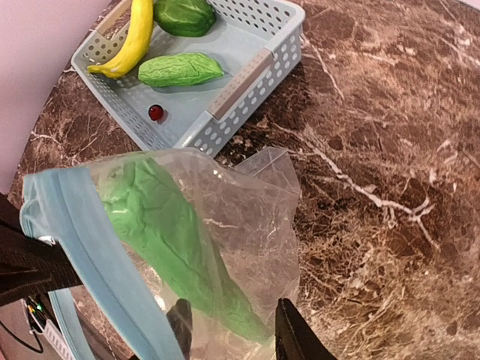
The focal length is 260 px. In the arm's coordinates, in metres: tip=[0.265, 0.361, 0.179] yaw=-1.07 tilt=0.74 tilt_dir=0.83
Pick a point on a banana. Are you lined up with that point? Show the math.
Banana: pixel (133, 49)
Going straight down, the gripper lands at: (281, 270)
Error right in the picture ≈ -0.180 m
Error up in the picture ≈ 0.286 m
Picture right, in the arm's axes = (cos(yaw), sin(yaw)) = (cos(-1.07), sin(-1.07)) = (0.480, -0.877)
Picture up, in the arm's axes = (-sin(yaw), cos(yaw)) = (0.877, 0.480)
Move = error right × picture right + error up × picture up = -0.180 × (0.480, -0.877) + 0.286 × (0.877, 0.480) = (0.164, 0.295) m
Goal = tip + move = (0.265, 0.361) + (0.164, 0.295) = (0.429, 0.656) m
Distance to move = √(0.164² + 0.295²) = 0.338 m
Lined up (within 0.02 m)? 0.338 ≥ 0.02, so no
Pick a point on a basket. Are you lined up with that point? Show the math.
Basket: pixel (252, 40)
Going straight down, the gripper lands at: (281, 270)
Error right in the picture ≈ -0.019 m
Error up in the picture ≈ 0.288 m
Picture right, in the arm's axes = (cos(yaw), sin(yaw)) = (cos(-1.07), sin(-1.07)) = (0.480, -0.877)
Picture up, in the arm's axes = (-sin(yaw), cos(yaw)) = (0.877, 0.480)
Move = error right × picture right + error up × picture up = -0.019 × (0.480, -0.877) + 0.288 × (0.877, 0.480) = (0.243, 0.155) m
Goal = tip + move = (0.265, 0.361) + (0.243, 0.155) = (0.508, 0.516) m
Distance to move = √(0.243² + 0.155²) = 0.288 m
Lined up (within 0.02 m)? 0.288 ≥ 0.02, so no
